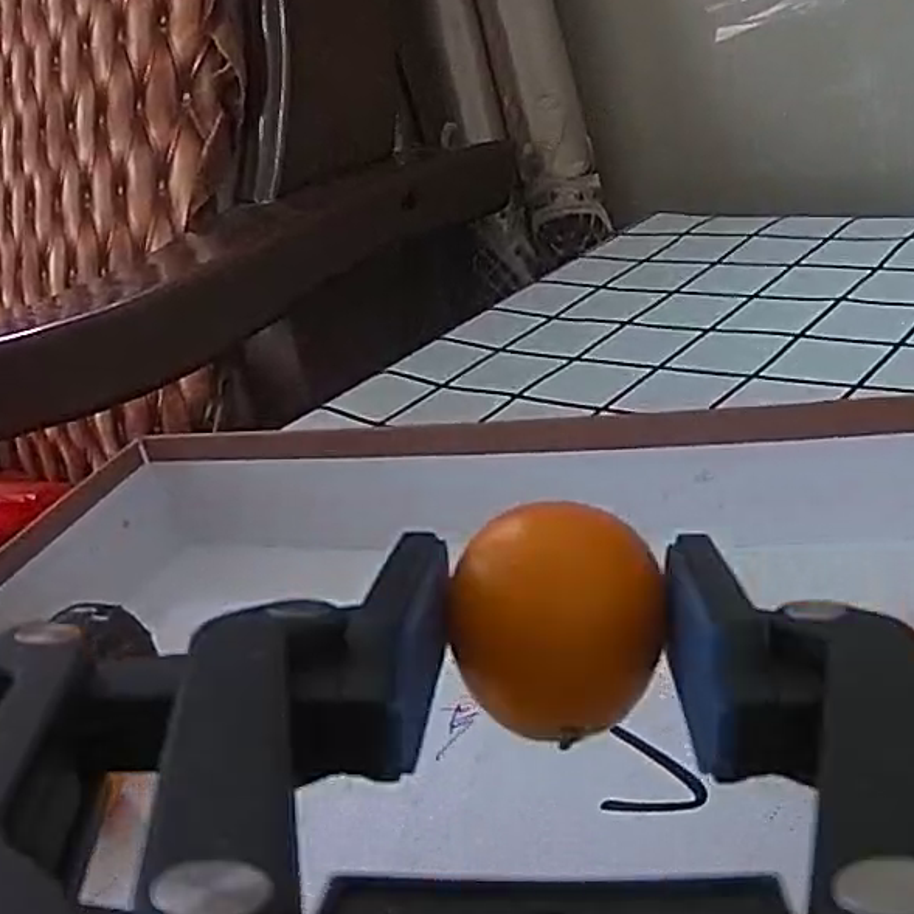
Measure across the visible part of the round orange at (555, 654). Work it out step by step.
Real span ≈ 2.7 cm
Edges: (555, 502), (555, 739)
Apparent span = 739 - 502 = 237 px
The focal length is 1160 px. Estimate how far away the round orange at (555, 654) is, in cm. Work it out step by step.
Depth = focal length × real span / apparent span = 1160 × 2.7 / 237 = 13.2 cm
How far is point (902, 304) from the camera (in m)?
0.48
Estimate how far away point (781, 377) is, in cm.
44.8
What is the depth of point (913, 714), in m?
0.08
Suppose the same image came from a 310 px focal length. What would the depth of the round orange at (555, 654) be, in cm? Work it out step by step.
Depth = focal length × real span / apparent span = 310 × 2.7 / 237 = 3.5 cm
